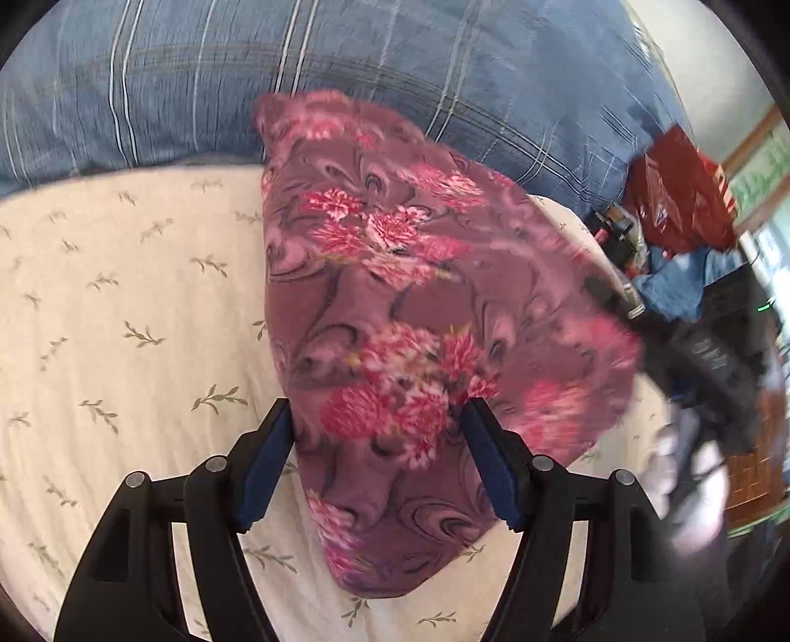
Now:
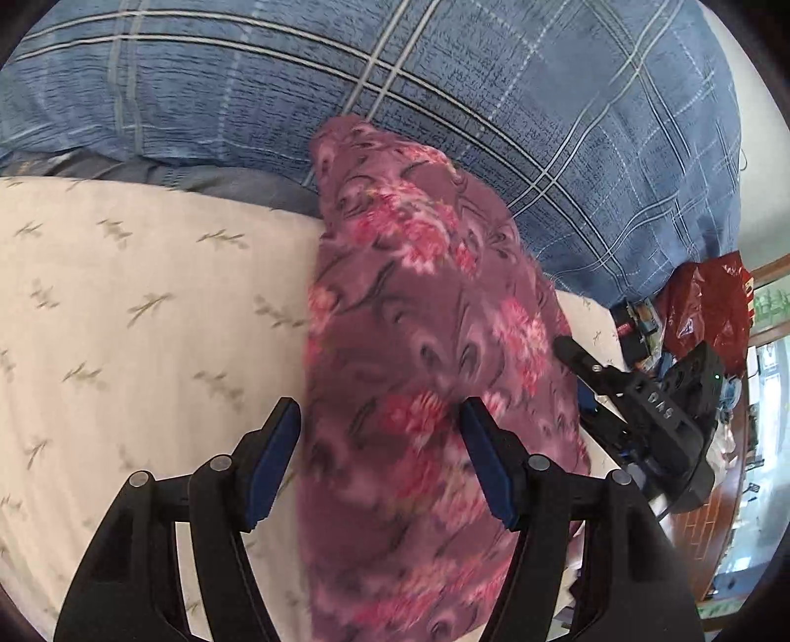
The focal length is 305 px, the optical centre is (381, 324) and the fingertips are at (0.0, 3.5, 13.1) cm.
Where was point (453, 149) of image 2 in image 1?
[363, 95]
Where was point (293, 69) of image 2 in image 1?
[234, 73]
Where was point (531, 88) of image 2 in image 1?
[405, 36]
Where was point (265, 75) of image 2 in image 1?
[217, 82]
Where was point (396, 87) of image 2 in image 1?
[305, 66]
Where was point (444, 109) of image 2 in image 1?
[344, 70]
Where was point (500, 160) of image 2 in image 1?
[402, 93]
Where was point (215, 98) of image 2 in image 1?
[186, 106]
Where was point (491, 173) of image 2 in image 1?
[400, 106]
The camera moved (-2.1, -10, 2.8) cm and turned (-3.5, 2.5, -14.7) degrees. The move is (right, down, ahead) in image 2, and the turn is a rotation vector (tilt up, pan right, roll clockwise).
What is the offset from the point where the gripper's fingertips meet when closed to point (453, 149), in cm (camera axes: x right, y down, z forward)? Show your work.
Same point in image 1: (363, 95)
Lens distortion: too large to triangulate
Estimated depth ≈ 18.4 cm
Right of the camera ≈ 5.0 cm
Down from the camera ≈ -12.2 cm
From the fingertips = (right, down, depth) - fingertips = (5.0, -12.2, 18.4) - (0.0, 3.5, 13.1) = (5.0, -15.7, 5.3) cm
Between the fingers? no
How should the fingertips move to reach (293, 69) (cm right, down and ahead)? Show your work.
Same point in image 1: (234, 73)
Lens distortion: too large to triangulate
Estimated depth ≈ 12.0 cm
Right of the camera ≈ -4.9 cm
Down from the camera ≈ -14.2 cm
From the fingertips = (right, down, depth) - fingertips = (-4.9, -14.2, 12.0) - (0.0, 3.5, 13.1) = (-4.9, -17.7, -1.1) cm
Between the fingers? no
